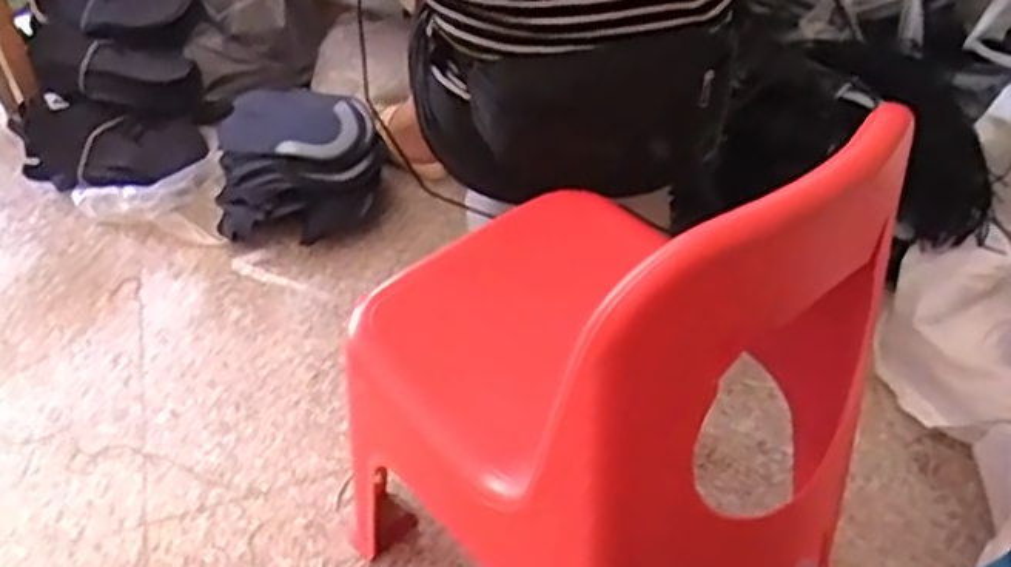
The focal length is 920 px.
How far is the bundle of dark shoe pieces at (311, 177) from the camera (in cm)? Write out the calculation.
Endpoints: (220, 160), (385, 160)
True size ≈ 26.4 cm
Apparent size = 385 - 220 = 165 px
Distance from the camera = focal length * true size / apparent size = 920 * 26.4 / 165 = 147.2 cm
